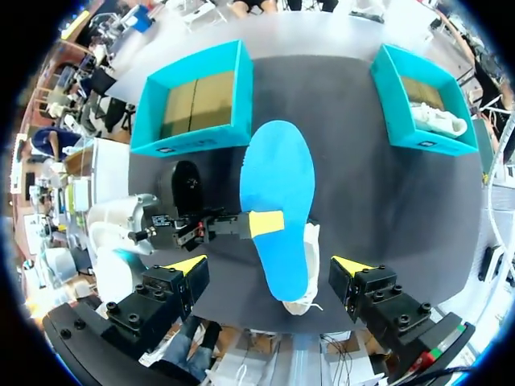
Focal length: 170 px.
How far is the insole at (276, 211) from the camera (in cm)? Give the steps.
Actual size ≈ 7.7 cm
Endpoints: (243, 211), (309, 211)
Apparent size = 309 − 243 = 66 px
Distance = focal length × actual size ÷ apparent size = 170 × 7.7 ÷ 66 = 19.8 cm
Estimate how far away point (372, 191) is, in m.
0.406
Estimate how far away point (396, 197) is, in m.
0.392
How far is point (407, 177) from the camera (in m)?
0.382
